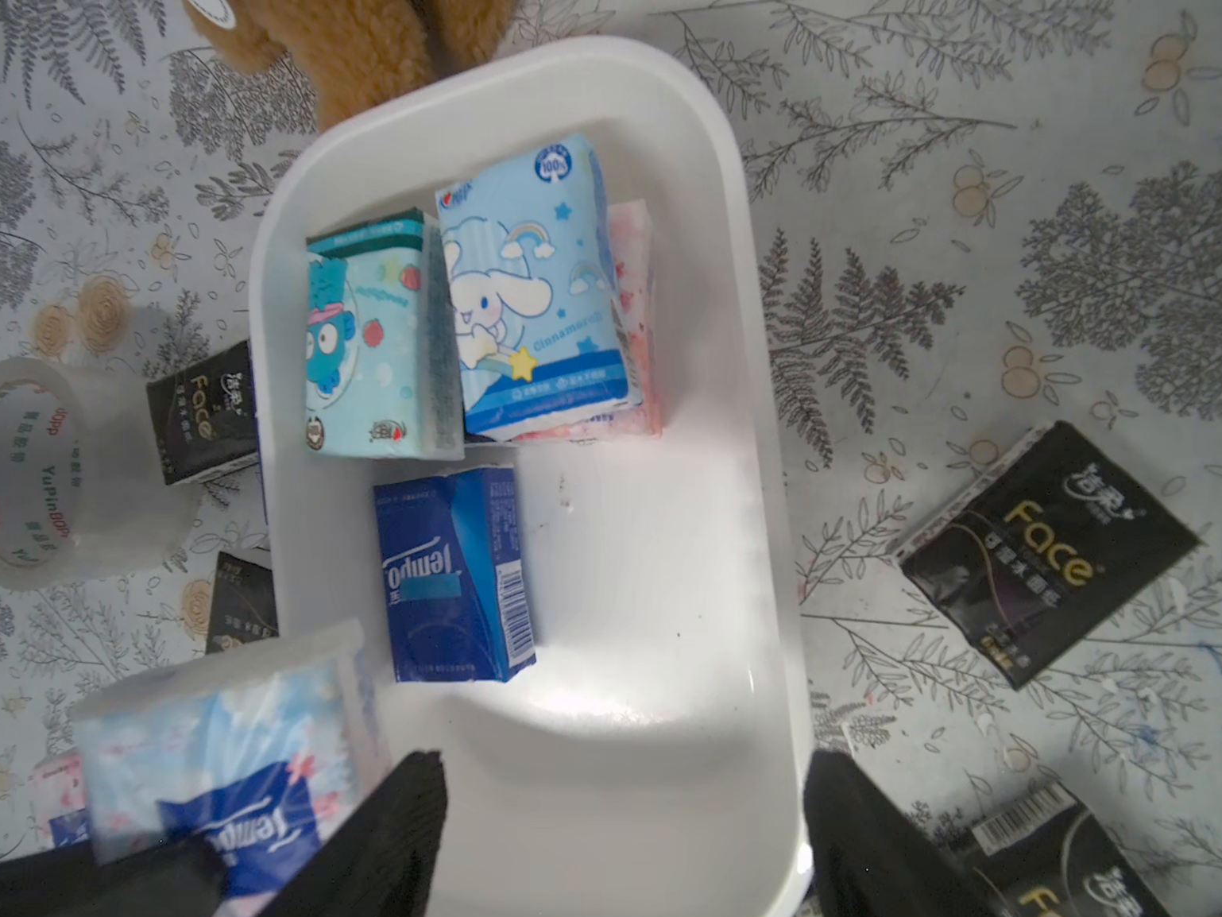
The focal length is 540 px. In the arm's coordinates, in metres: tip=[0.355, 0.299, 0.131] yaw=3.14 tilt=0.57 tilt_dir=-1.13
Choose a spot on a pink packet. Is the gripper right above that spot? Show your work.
Pink packet: at (628, 223)
Going straight down, the gripper lands at: (705, 635)
Gap right in the image ≈ -0.021 m
Gap up in the image ≈ 0.134 m
Image right, in the arm's axes = (cos(yaw), sin(yaw)) = (cos(3.14), sin(3.14)) = (-1.000, 0.002)
Image up, in the arm's axes = (-sin(yaw), cos(yaw)) = (-0.002, -1.000)
Move = gap right * image right + gap up * image up = -0.021 * (-1.000, 0.002) + 0.134 * (-0.002, -1.000) = (0.021, -0.134) m
Target = tip + move = (0.355, 0.299) + (0.021, -0.134) = (0.376, 0.165) m
Length of the move = sqrt(0.021^2 + (-0.134)^2) = 0.136 m
Lined up (within 0.02 m)? 0.136 >= 0.02, so no
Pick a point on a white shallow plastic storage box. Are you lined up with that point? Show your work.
White shallow plastic storage box: at (624, 836)
Going straight down, the gripper lands at: (705, 635)
Gap right in the image ≈ -0.029 m
Gap up in the image ≈ -0.066 m
Image right, in the arm's axes = (cos(yaw), sin(yaw)) = (cos(3.14), sin(3.14)) = (-1.000, 0.002)
Image up, in the arm's axes = (-sin(yaw), cos(yaw)) = (-0.002, -1.000)
Move = gap right * image right + gap up * image up = -0.029 * (-1.000, 0.002) + (-0.066) * (-0.002, -1.000) = (0.029, 0.066) m
Target = tip + move = (0.355, 0.299) + (0.029, 0.066) = (0.384, 0.365) m
Length of the move = sqrt(0.029^2 + 0.066^2) = 0.072 m
Lined up (within 0.02 m)? 0.072 >= 0.02, so no
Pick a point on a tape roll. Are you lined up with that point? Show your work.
Tape roll: at (104, 508)
Going straight down, the gripper lands at: (705, 635)
Gap right in the image ≈ -0.262 m
Gap up in the image ≈ 0.044 m
Image right, in the arm's axes = (cos(yaw), sin(yaw)) = (cos(3.14), sin(3.14)) = (-1.000, 0.002)
Image up, in the arm's axes = (-sin(yaw), cos(yaw)) = (-0.002, -1.000)
Move = gap right * image right + gap up * image up = -0.262 * (-1.000, 0.002) + 0.044 * (-0.002, -1.000) = (0.262, -0.045) m
Target = tip + move = (0.355, 0.299) + (0.262, -0.045) = (0.617, 0.254) m
Length of the move = sqrt(0.262^2 + (-0.045)^2) = 0.266 m
Lined up (within 0.02 m)? 0.266 >= 0.02, so no
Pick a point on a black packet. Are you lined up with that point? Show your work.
Black packet: at (1053, 538)
Going straight down, the gripper lands at: (705, 635)
Gap right in the image ≈ 0.104 m
Gap up in the image ≈ 0.037 m
Image right, in the arm's axes = (cos(yaw), sin(yaw)) = (cos(3.14), sin(3.14)) = (-1.000, 0.002)
Image up, in the arm's axes = (-sin(yaw), cos(yaw)) = (-0.002, -1.000)
Move = gap right * image right + gap up * image up = 0.104 * (-1.000, 0.002) + 0.037 * (-0.002, -1.000) = (-0.104, -0.037) m
Target = tip + move = (0.355, 0.299) + (-0.104, -0.037) = (0.251, 0.262) m
Length of the move = sqrt((-0.104)^2 + (-0.037)^2) = 0.110 m
Lined up (within 0.02 m)? 0.110 >= 0.02, so no
